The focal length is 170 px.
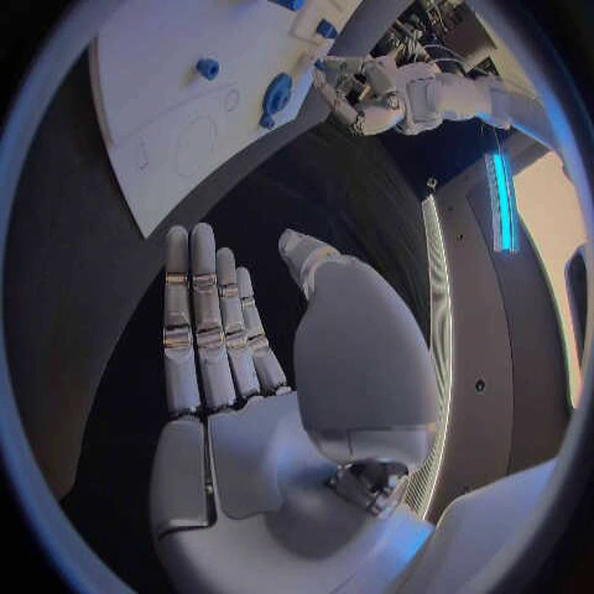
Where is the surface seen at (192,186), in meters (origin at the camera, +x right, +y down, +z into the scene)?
(-0.135, -0.119, 0.183)

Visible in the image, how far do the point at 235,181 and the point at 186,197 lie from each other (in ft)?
0.480

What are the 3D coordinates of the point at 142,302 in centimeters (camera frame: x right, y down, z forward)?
(-23.9, 0.8, 20.2)

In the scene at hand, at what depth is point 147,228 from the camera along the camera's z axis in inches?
5.63

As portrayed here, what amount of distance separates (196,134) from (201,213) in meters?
0.148

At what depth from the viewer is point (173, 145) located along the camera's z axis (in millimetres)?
111

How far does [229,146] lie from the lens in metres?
0.197

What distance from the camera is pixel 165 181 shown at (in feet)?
0.427

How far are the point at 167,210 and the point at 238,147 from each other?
13.8 cm

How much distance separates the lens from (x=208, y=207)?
272 mm

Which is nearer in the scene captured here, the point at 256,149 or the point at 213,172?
the point at 213,172

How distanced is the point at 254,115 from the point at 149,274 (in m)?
0.248

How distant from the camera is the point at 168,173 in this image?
0.129 m

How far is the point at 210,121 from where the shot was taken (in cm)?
13.2

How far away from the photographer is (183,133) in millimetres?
111

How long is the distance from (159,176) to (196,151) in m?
0.052

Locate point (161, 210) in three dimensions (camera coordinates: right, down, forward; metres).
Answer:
(-0.156, -0.082, 0.152)

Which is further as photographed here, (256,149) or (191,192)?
(256,149)

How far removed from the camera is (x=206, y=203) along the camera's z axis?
25.6 cm

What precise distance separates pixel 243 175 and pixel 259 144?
0.219 ft
